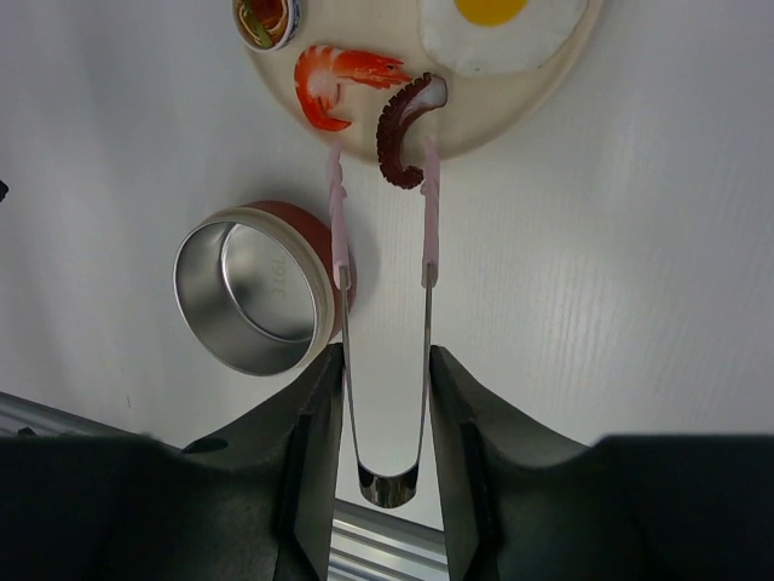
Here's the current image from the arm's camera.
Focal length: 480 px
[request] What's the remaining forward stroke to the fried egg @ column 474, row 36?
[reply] 17.2 cm
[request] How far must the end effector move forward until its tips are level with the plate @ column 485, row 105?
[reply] 16.0 cm
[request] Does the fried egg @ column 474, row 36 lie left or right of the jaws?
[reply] Right
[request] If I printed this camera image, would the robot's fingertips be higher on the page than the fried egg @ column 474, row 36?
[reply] No
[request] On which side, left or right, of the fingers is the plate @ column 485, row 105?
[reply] Right
